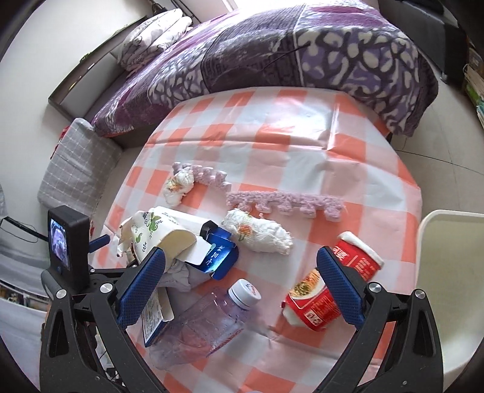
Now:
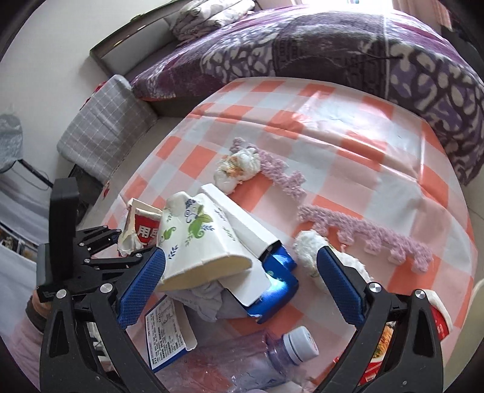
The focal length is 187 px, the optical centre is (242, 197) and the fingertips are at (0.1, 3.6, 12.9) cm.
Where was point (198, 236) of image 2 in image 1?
[155, 229]
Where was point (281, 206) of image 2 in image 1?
[217, 200]
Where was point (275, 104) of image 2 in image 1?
[206, 120]
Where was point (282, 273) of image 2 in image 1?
[223, 244]
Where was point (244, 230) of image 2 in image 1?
[186, 222]
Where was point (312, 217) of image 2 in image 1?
[236, 199]
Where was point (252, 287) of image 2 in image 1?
[197, 251]
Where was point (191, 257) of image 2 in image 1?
[154, 243]
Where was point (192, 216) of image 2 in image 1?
[149, 221]
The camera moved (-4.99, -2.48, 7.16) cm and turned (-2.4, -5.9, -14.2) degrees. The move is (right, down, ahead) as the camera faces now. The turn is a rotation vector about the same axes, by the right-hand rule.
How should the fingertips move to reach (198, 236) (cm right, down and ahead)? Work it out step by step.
Same point in image 1: (155, 229)
Lens distortion: small
With the camera's turn undone = (155, 229) rotated by (2.4, 5.9, 14.2) degrees = (174, 201)
Shift in y = 201 - 236 = -35 px
Pixels from centre = 201 - 197 = 4 px
Depth = (focal length · move down - pixels from centre · move ahead) / shift = (187 · (-2.48) - 4 · 7.16) / (-35) = (-463.76 - 28.64) / (-35) = -492.4 / (-35) = 14.1 cm
Right of the camera = (x - centre x) · depth / focal length = (198 - 242) · 14.1 / 187 = -3.3 cm
Down from the camera = (y - centre y) · depth / focal length = (236 - 197) · 14.1 / 187 = 2.9 cm
From the fingertips = (right, down, depth) - fingertips = (-3.3, 2.9, 14.1) - (0.1, 3.6, 12.9) = (-3.4, -0.7, 1.2) cm
Between the fingers? maybe
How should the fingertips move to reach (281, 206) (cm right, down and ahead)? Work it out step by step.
Same point in image 1: (217, 200)
Lens distortion: small
With the camera's turn undone = (217, 200) rotated by (2.4, 5.9, 14.2) degrees = (237, 188)
Shift in x = 237 - 281 = -44 px
Pixels from centre = 237 - 242 = -5 px
Depth = (focal length · move right - pixels from centre · move ahead) / shift = (187 · (-4.99) - (-5) · 7.16) / (-44) = (-933.13 - (-35.8)) / (-44) = -897.33 / (-44) = 20.4 cm
Right of the camera = (x - centre x) · depth / focal length = (281 - 242) · 20.4 / 187 = 4.3 cm
Down from the camera = (y - centre y) · depth / focal length = (206 - 197) · 20.4 / 187 = 1.0 cm
From the fingertips = (right, down, depth) - fingertips = (4.3, 1.0, 20.4) - (0.1, 3.6, 12.9) = (4.2, -2.6, 7.5) cm
Between the fingers? no
